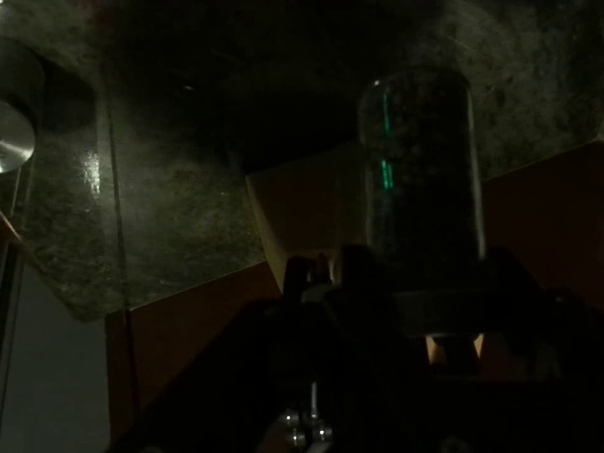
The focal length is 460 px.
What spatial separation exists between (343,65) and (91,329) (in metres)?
0.361

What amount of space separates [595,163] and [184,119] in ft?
1.496

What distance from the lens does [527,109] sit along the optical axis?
0.469 meters

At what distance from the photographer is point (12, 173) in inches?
13.56

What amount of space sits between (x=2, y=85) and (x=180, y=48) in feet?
0.391

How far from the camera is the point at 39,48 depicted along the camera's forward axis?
30.3 centimetres

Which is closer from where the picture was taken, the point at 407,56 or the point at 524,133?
the point at 407,56

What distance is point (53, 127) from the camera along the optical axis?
33.3 centimetres

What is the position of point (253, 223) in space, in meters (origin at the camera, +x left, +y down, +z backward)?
(0.045, -0.003, -0.441)

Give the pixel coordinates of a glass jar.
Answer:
(420,170)

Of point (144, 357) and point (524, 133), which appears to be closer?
point (144, 357)

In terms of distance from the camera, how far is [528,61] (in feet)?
1.424

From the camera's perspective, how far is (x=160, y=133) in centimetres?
36.0

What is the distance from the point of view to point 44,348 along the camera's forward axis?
19.11 inches

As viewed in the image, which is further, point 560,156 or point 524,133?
point 560,156

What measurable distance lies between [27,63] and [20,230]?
0.141m

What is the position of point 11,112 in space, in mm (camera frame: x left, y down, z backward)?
(140, -55, -237)

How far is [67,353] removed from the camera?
1.552ft
